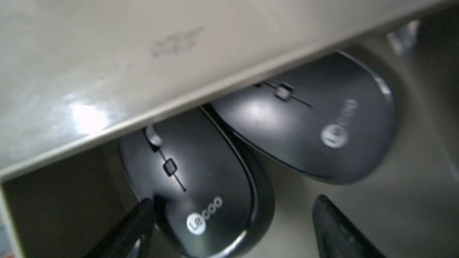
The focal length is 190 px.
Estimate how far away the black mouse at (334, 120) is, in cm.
8.4
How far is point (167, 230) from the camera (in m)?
0.09
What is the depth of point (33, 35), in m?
0.07
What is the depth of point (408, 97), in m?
0.10
